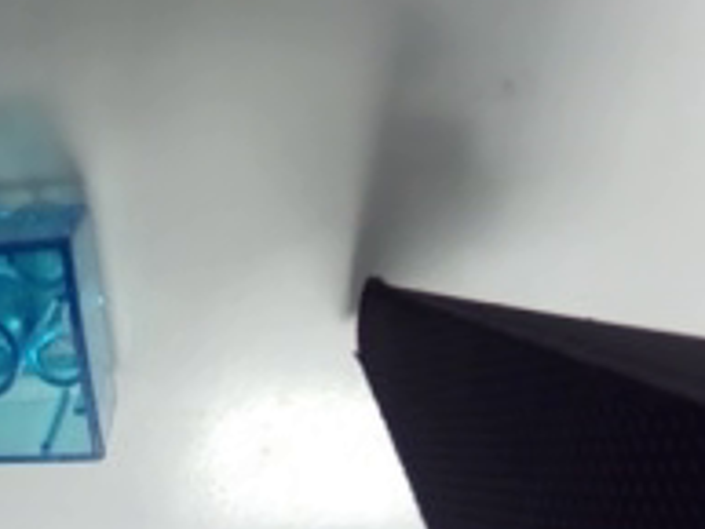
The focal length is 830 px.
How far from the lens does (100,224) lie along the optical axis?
0.12 meters

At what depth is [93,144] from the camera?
0.12 metres

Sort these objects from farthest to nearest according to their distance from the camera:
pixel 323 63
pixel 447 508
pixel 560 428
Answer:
pixel 323 63 > pixel 447 508 > pixel 560 428

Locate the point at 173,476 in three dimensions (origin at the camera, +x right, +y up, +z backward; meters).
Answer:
(-0.028, -0.036, -0.134)

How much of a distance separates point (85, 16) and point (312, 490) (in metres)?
0.09

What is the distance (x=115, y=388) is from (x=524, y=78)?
79 mm

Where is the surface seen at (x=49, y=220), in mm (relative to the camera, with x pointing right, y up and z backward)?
(-40, 5, -105)

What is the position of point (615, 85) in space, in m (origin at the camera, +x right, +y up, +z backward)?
(0.043, 0.026, -0.127)

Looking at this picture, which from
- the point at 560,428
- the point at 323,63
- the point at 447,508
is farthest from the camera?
the point at 323,63

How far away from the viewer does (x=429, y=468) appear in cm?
9.8

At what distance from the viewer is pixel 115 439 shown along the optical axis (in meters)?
0.13

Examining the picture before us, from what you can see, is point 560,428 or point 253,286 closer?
point 560,428

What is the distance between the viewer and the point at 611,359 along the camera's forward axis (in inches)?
2.75

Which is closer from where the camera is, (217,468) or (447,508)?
(447,508)

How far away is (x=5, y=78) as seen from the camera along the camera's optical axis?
0.11 meters

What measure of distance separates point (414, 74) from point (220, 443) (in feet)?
0.21

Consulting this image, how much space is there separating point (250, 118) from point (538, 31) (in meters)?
0.05

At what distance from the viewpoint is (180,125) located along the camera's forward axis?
0.12 metres

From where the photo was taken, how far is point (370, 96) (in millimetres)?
120

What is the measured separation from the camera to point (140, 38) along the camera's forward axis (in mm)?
111

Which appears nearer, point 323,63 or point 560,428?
point 560,428

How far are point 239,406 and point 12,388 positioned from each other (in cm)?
4.0

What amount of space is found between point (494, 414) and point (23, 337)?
0.06 m
